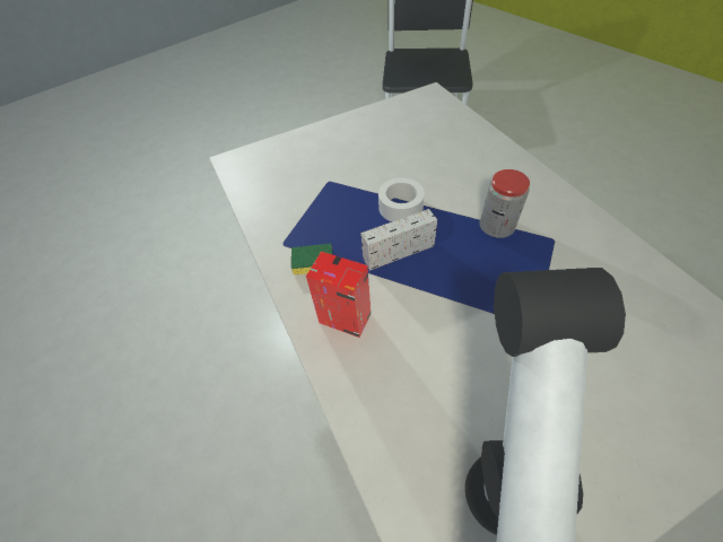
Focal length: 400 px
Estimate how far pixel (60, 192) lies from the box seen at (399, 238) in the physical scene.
Going straight from the box seen at (399, 238) to pixel (60, 192) covers 2.378m.
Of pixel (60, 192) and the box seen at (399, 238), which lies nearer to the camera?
Depth-wise, of pixel (60, 192) and the box seen at (399, 238), the nearer is the box seen at (399, 238).
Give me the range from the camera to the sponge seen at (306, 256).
The range from the camera to the sponge seen at (306, 256) is 0.897m.
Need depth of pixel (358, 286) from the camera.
The range from the camera to pixel (358, 286) is 0.686m.
